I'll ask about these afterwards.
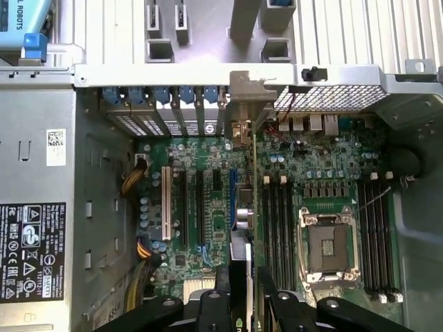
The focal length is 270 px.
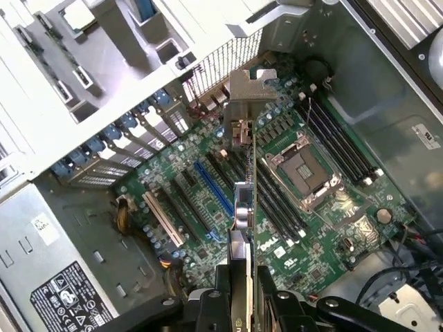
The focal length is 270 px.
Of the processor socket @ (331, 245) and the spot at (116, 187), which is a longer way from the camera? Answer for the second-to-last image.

processor socket @ (331, 245)

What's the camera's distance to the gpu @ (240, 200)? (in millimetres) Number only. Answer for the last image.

139

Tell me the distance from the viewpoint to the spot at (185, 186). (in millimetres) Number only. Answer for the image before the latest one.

330

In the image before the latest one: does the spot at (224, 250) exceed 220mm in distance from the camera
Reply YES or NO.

YES

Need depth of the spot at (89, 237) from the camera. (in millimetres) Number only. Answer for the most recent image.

266

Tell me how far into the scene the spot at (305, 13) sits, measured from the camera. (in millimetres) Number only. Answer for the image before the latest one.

396

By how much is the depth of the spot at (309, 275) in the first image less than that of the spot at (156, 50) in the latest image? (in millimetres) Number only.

55

